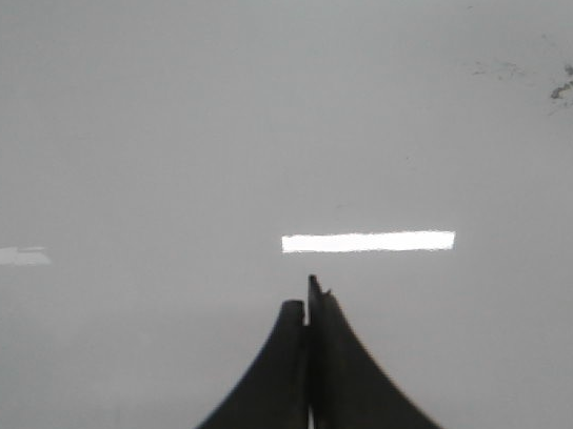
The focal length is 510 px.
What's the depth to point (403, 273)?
325 millimeters
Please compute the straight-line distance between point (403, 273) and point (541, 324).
87 millimeters
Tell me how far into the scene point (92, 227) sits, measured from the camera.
349 millimeters
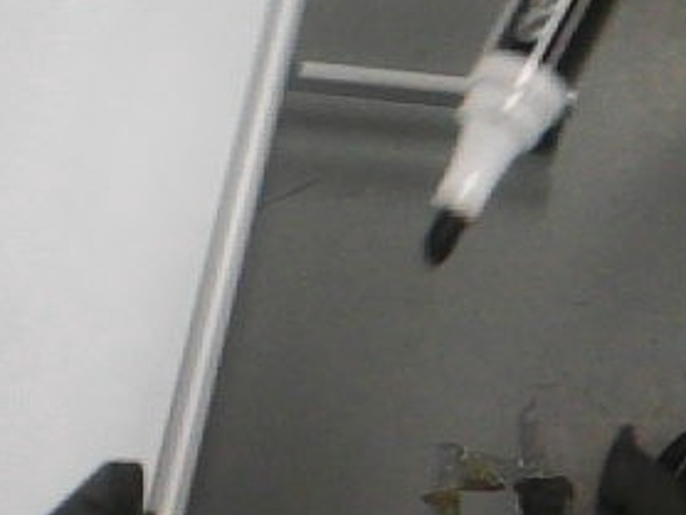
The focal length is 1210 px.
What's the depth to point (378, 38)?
1256 millimeters
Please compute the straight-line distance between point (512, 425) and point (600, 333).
112 millimeters
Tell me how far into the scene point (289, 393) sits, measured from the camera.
1014 millimeters
